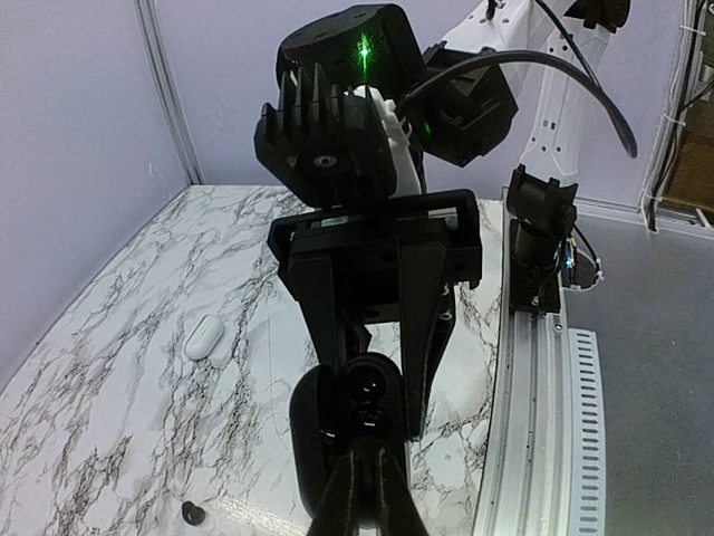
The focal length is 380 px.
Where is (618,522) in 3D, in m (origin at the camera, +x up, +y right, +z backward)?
(-0.230, 0.238, -0.244)

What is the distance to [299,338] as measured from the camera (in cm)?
45.3

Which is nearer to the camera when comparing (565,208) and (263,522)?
(263,522)

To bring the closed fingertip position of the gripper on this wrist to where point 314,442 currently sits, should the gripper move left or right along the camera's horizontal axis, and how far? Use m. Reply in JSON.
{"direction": "left", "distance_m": 0.017}

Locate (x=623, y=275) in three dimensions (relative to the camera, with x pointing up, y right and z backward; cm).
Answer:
(0.1, 38.9, -47.4)

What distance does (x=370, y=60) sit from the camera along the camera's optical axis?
6.53 inches

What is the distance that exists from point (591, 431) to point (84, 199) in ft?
2.877

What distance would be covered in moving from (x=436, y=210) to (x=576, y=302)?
1.261 feet

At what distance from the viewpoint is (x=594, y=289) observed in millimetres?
460

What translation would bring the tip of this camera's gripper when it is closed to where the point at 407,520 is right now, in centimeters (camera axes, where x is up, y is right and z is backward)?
(0.6, 0.7, 3.1)

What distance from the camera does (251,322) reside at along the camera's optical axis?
0.483 meters

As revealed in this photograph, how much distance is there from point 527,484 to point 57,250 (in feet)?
2.616

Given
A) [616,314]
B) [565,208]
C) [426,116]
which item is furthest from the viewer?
[616,314]

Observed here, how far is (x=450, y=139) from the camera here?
237 millimetres

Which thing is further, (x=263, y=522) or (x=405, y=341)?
(x=263, y=522)

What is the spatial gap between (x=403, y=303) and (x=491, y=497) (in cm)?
26.2

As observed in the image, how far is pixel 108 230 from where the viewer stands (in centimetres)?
65.0

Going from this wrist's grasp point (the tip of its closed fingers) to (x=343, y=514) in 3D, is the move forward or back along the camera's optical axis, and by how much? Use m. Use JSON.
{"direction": "back", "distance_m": 0.028}

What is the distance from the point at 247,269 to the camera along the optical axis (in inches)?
22.17

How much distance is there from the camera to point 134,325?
497mm

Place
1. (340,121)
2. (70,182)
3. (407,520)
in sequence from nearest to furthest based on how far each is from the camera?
(407,520) < (340,121) < (70,182)

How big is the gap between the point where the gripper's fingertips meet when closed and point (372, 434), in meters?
0.033

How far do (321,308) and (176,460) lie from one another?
32.1cm

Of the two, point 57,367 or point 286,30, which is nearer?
point 57,367

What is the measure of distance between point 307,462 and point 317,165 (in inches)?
3.77

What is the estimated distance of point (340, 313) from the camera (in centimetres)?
15.9

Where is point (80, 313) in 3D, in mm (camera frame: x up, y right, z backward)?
(-66, -494, -529)
